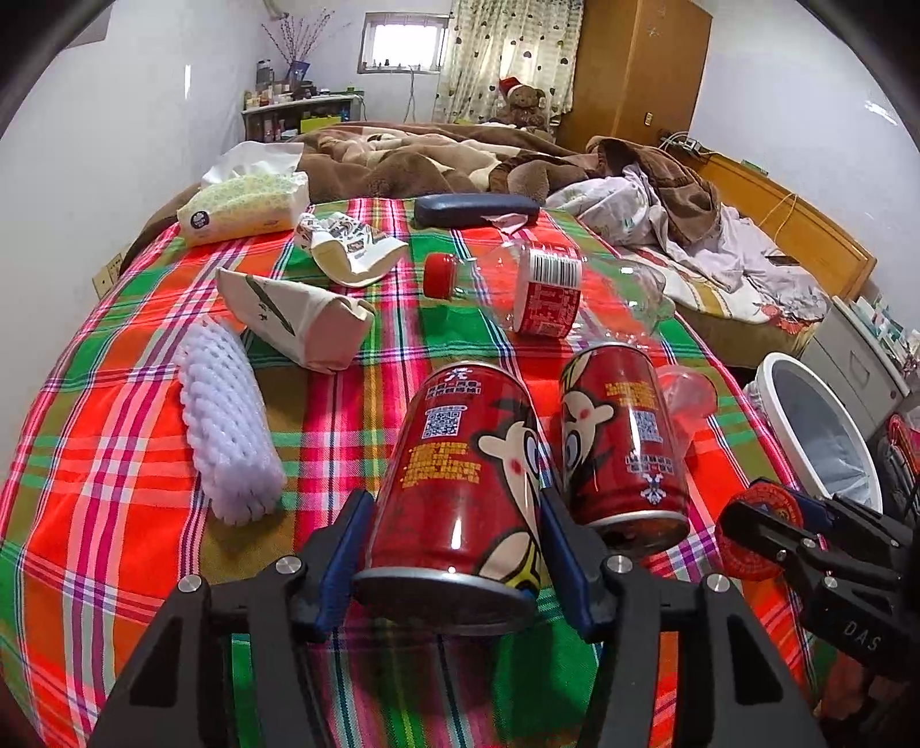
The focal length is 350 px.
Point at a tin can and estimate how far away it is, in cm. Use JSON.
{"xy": [452, 562], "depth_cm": 7.5}
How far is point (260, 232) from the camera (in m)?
0.291
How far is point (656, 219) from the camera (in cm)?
70.8
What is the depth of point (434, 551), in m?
0.076
